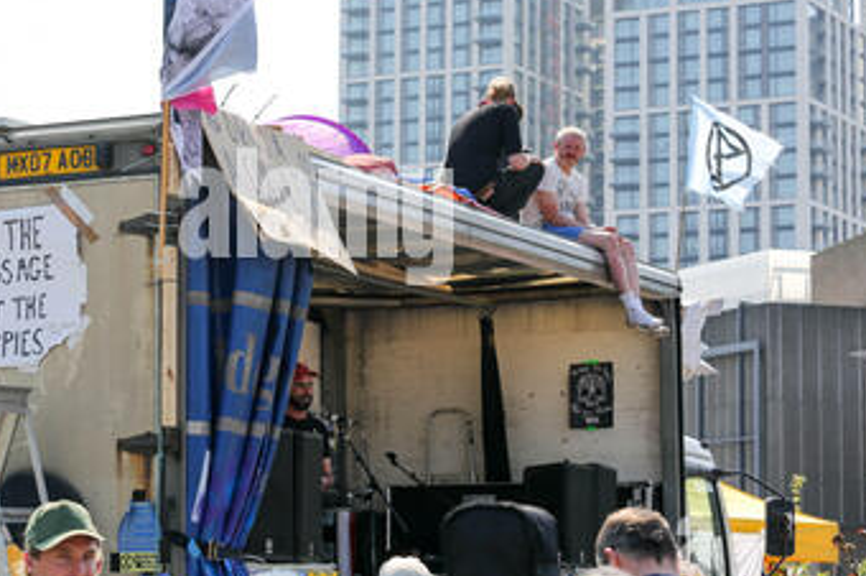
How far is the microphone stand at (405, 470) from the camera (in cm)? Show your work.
Opposite edges: (385, 451), (420, 485)
Physical size ≈ 30.7 cm
Size in pixels = √((420 − 385)² + (485 − 451)²) = 49 px
Focal length ≈ 1920 px
Distance from the camera = focal length × physical size ÷ size in pixels = 1920 × 30.7 ÷ 49 = 1202.9 cm
